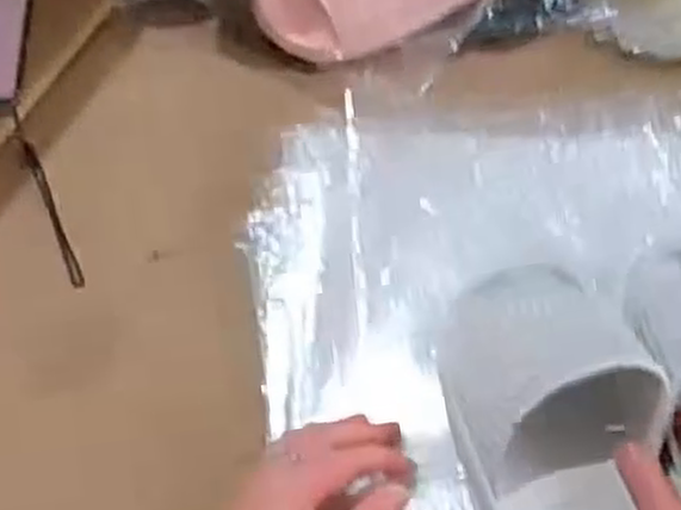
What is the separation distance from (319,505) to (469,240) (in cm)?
23.6

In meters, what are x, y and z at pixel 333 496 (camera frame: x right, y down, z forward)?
(-0.003, 0.123, 0.458)

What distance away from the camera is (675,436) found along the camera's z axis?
1.619ft

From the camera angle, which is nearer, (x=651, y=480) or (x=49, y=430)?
(x=651, y=480)

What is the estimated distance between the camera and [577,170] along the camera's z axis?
2.141ft

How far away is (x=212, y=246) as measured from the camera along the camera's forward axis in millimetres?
640

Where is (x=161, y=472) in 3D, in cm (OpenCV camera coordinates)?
(-11.6, 14.3, 59.6)

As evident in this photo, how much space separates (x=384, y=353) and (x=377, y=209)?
0.350 feet

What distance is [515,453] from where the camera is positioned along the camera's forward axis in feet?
1.53

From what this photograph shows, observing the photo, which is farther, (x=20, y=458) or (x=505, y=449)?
(x=20, y=458)

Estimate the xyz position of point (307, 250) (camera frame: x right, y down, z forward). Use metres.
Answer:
(-0.021, -0.002, 0.606)

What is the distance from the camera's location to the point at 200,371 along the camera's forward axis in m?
0.62

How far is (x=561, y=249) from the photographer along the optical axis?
0.62 meters

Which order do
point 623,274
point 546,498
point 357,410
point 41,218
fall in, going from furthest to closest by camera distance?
point 41,218 → point 623,274 → point 357,410 → point 546,498

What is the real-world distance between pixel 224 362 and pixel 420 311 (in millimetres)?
138

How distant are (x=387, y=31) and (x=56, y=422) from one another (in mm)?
386

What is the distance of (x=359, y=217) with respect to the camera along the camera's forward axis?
615mm

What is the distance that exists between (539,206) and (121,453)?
12.88 inches

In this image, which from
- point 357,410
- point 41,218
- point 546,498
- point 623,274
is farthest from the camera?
point 41,218

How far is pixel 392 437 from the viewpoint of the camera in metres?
0.52

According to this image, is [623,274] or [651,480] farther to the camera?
[623,274]

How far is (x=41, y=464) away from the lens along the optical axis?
573 millimetres

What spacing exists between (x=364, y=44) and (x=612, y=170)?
0.22 metres
